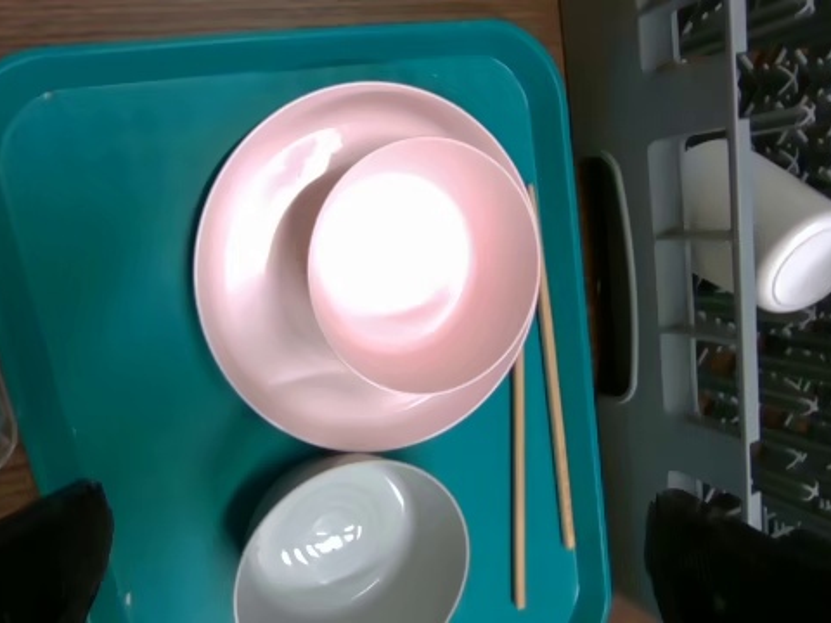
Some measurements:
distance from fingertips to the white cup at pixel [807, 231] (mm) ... 280
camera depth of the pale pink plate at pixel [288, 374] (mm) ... 283
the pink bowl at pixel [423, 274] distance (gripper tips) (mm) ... 218
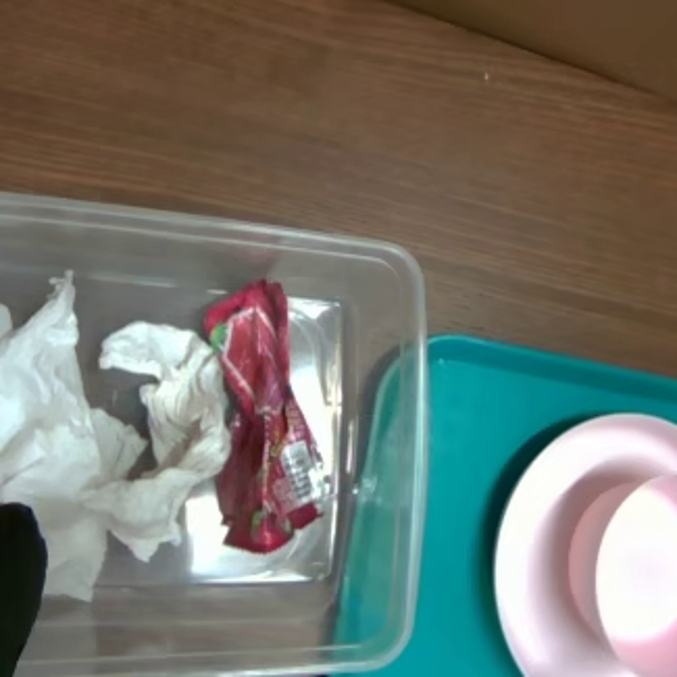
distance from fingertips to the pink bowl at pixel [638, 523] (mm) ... 340
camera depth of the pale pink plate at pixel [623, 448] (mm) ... 429
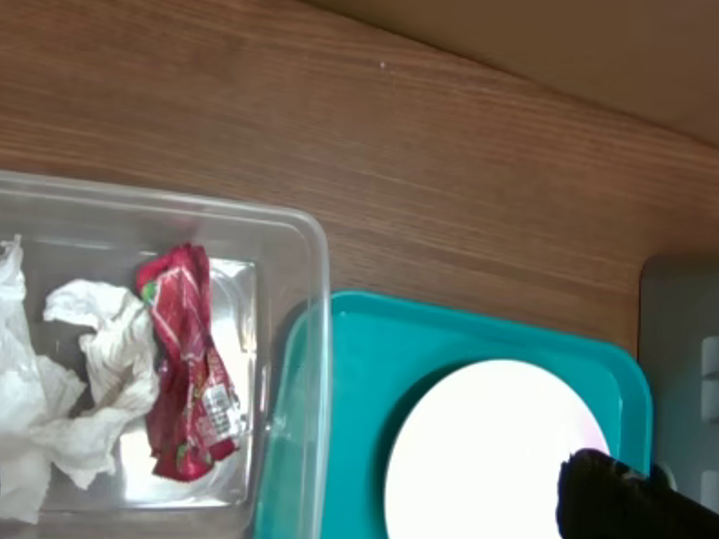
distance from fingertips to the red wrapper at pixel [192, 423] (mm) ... 259
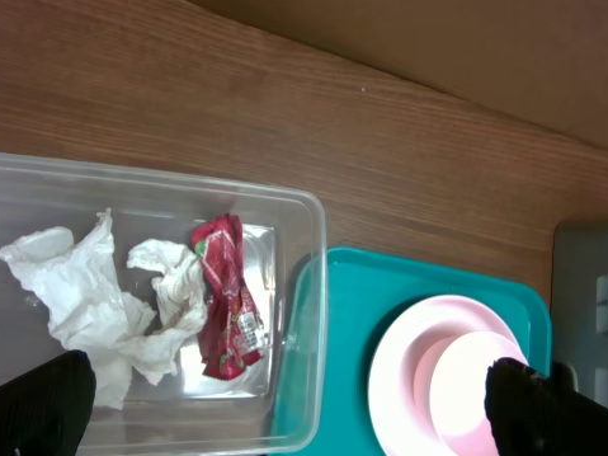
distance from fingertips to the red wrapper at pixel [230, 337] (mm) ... 259
